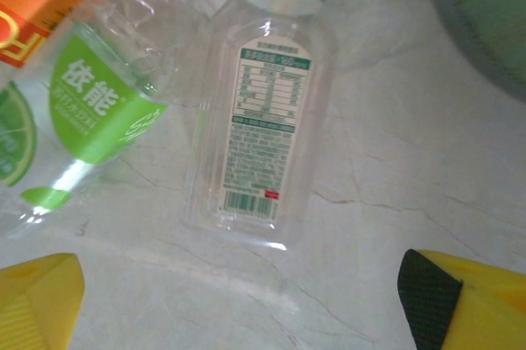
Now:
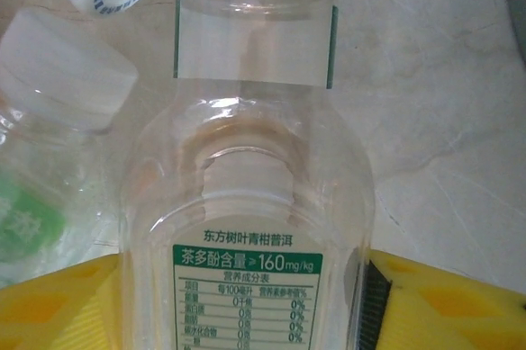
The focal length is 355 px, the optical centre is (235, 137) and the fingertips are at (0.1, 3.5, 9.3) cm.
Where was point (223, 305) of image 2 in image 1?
[261, 81]
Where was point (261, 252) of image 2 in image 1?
[283, 55]
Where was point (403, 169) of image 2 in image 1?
[362, 65]
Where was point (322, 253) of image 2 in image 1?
[311, 60]
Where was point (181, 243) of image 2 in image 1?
[245, 47]
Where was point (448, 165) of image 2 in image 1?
[390, 63]
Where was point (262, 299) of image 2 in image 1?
[280, 79]
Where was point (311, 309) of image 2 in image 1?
[302, 88]
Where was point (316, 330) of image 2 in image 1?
[303, 100]
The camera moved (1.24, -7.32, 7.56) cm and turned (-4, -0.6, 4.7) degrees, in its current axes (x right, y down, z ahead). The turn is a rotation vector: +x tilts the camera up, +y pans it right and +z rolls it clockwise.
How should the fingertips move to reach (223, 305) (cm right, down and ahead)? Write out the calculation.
Same point in image 1: (261, 81)
Lens distortion: small
With the camera's turn undone = (261, 81) rotated by (4, 0.6, -4.7) degrees = (259, 53)
Parallax in y = 53 - 305 = -252 px
Pixels from centre = 53 - 137 = -84 px
Depth = (focal length × move down - pixels from centre × move ahead) / parallax = (355 × (-7.32) - (-84) × 7.56) / (-252) = (-2598.6 - (-635.04)) / (-252) = -1963.56 / (-252) = 7.8 cm
Right of the camera = (x - centre x) × depth / focal length = (223 - 235) × 7.8 / 355 = -0.3 cm
Down from the camera = (y - centre y) × depth / focal length = (305 - 137) × 7.8 / 355 = 3.7 cm
From the fingertips = (right, down, depth) - fingertips = (-0.3, 3.7, 7.8) - (0.1, 3.5, 9.3) = (-0.4, 0.2, -1.5) cm
Between the fingers? yes
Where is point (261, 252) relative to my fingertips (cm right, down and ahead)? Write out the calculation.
Same point in image 1: (283, 55)
Lens distortion: small
With the camera's turn undone = (283, 55) rotated by (4, 0.6, -4.7) degrees = (280, 24)
Parallax in y = 24 - 252 = -228 px
Pixels from centre = 24 - 137 = -113 px
Depth = (focal length × move down - pixels from centre × move ahead) / parallax = (355 × (-7.32) - (-113) × 7.56) / (-228) = (-2598.6 - (-854.28)) / (-228) = -1744.32 / (-228) = 7.7 cm
Right of the camera = (x - centre x) × depth / focal length = (261 - 235) × 7.7 / 355 = 0.6 cm
Down from the camera = (y - centre y) × depth / focal length = (252 - 137) × 7.7 / 355 = 2.5 cm
From the fingertips = (right, down, depth) - fingertips = (0.6, 2.5, 7.7) - (0.1, 3.5, 9.3) = (0.5, -1.0, -1.6) cm
Between the fingers? maybe
